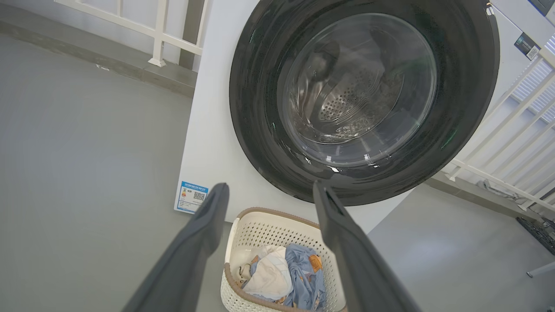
| the spot at pixel (137, 70) distance to camera (centimetres) | 104.9 |
| farther of the spot at pixel (39, 205) and the spot at pixel (223, 56) | spot at pixel (39, 205) |
| measured distance the spot at pixel (39, 205) to the spot at pixel (137, 70) (centimetres) | 81.1 |
| the spot at pixel (393, 60) distance from the white railing near (161, 30) (centimetres) | 105.7 |
